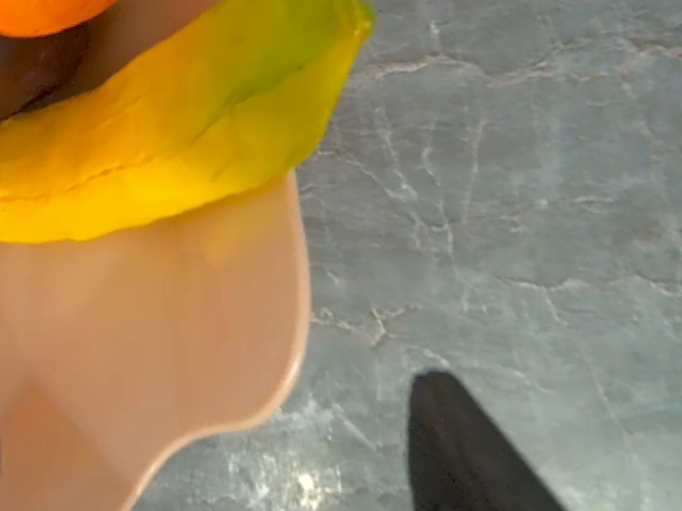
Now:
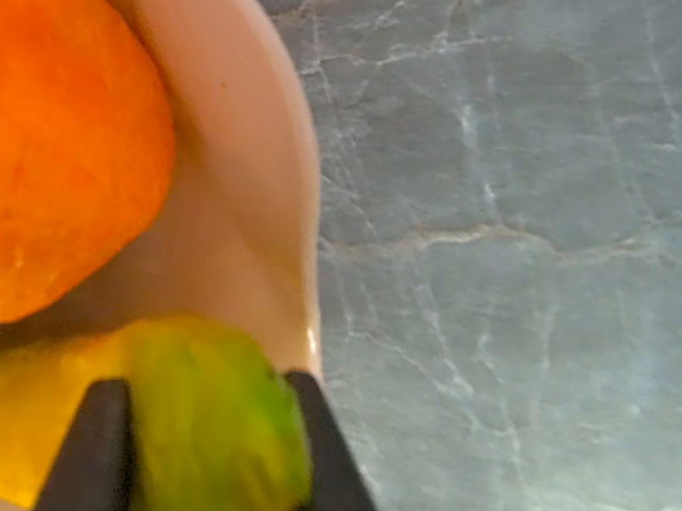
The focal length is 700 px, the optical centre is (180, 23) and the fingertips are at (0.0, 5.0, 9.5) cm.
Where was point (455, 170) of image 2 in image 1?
[407, 12]
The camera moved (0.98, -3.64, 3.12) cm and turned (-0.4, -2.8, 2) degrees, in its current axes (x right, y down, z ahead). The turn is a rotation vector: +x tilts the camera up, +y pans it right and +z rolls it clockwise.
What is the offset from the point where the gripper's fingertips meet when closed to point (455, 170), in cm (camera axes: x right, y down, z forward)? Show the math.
Match in image 1: (407, 12)
Lens distortion: small
Without the rotation = (407, 12) rotated by (0.4, 2.8, -2) degrees = (445, -2)
Disparity in y = -2 - 170 = -172 px
Pixels from centre = -2 - 23 = -25 px
Depth = (focal length × move down - pixels from centre × move ahead) / disparity = (700 × (-3.64) - (-25) × 3.12) / (-172) = (-2548 - (-78)) / (-172) = -2470 / (-172) = 14.4 cm
Right of the camera ≈ 5.6 cm
Down from the camera ≈ 2.8 cm
Offset = (right, down, depth) - fingertips = (5.6, 2.8, 14.4) - (0.0, 5.0, 9.5) = (5.6, -2.2, 4.9) cm
Between the fingers? no
